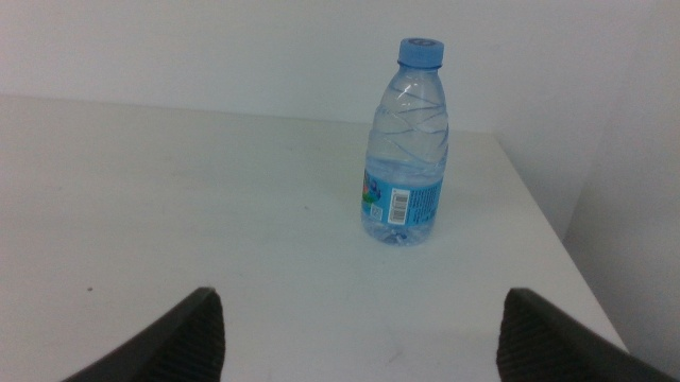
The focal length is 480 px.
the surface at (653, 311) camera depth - 20.5 in
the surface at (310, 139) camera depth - 23.1 in
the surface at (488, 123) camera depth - 25.5 in
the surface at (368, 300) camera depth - 14.0 in
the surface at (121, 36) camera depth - 23.3 in
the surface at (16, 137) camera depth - 20.4 in
